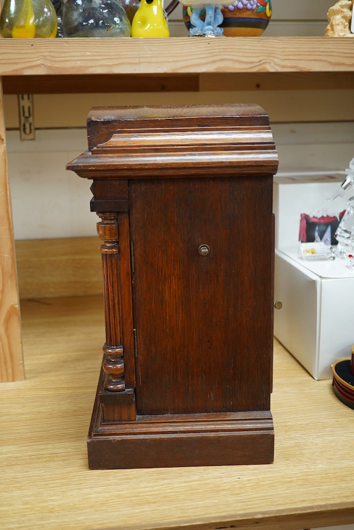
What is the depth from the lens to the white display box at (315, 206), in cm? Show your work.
Edge pixels: (292, 172), (292, 248)
Real size across the view: about 16.7 cm
Apparent size = 248 - 172 = 76 px
Focal length: about 560 px
Distance from the camera = focal length * real size / apparent size = 560 * 16.7 / 76 = 123.1 cm
